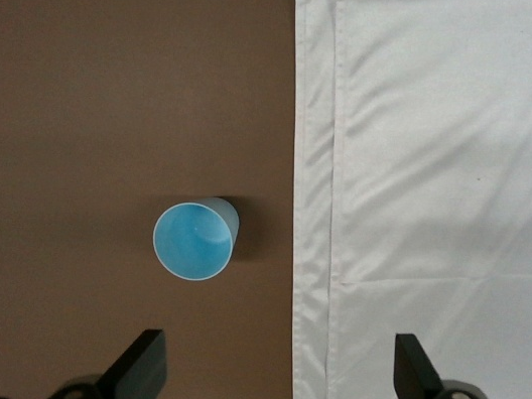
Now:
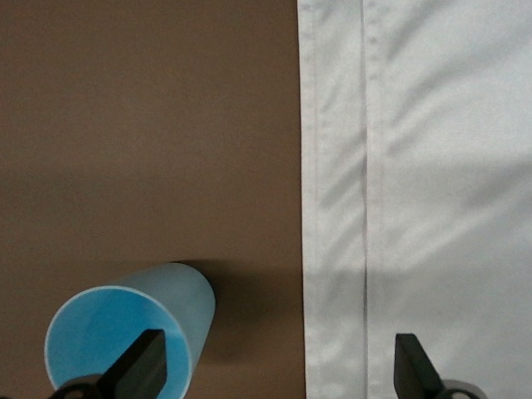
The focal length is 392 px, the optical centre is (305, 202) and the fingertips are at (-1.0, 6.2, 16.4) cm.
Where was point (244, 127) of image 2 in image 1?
[259, 114]
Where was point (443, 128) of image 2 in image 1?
[382, 120]
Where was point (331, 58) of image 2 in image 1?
[315, 75]
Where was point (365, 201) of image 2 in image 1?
[332, 163]
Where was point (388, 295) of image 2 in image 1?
[344, 221]
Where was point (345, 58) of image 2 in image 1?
[323, 75]
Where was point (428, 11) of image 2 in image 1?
[375, 49]
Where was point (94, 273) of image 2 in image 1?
[165, 203]
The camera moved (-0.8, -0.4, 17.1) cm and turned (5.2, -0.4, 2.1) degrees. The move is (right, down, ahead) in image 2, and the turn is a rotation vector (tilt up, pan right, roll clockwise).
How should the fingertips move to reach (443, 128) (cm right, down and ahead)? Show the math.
Match in image 1: (382, 120)
Lens distortion: small
With the camera's turn undone = (382, 120) rotated by (-5.2, 0.4, -2.1) degrees = (381, 154)
Shift in x = 381 - 443 = -62 px
Pixels from centre = 381 - 305 = 76 px
Depth = (focal length × move right - pixels from centre × move ahead) / shift = (392 × (-0.8) - 76 × 17.1) / (-62) = (-313.6 - 1299.6) / (-62) = -1613.2 / (-62) = 26.0 cm
Right of the camera = (x - centre x) × depth / focal length = (443 - 305) × 26.0 / 392 = 9.2 cm
Down from the camera = (y - centre y) × depth / focal length = (128 - 202) × 26.0 / 392 = -4.9 cm
Offset = (right, down, depth) - fingertips = (9.2, -4.9, 26.0) - (-1.0, 6.2, 16.4) = (10.2, -11.1, 9.6) cm
Would closing now pinch that exact spot? no
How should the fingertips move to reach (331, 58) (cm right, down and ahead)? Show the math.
Match in image 1: (315, 75)
Lens distortion: small
With the camera's turn undone = (315, 75) rotated by (-5.2, 0.4, -2.1) degrees = (314, 113)
Shift in y = 113 - 58 = 55 px
Pixels from centre = 113 - 202 = -89 px
Depth = (focal length × move down - pixels from centre × move ahead) / shift = (392 × (-0.4) - (-89) × 17.1) / 55 = (-156.8 - (-1521.9)) / 55 = 1365.1 / 55 = 24.8 cm
Right of the camera = (x - centre x) × depth / focal length = (331 - 305) × 24.8 / 392 = 1.6 cm
Down from the camera = (y - centre y) × depth / focal length = (58 - 202) × 24.8 / 392 = -9.1 cm
Offset = (right, down, depth) - fingertips = (1.6, -9.1, 24.8) - (-1.0, 6.2, 16.4) = (2.6, -15.3, 8.4) cm
Would closing now pinch that exact spot? no
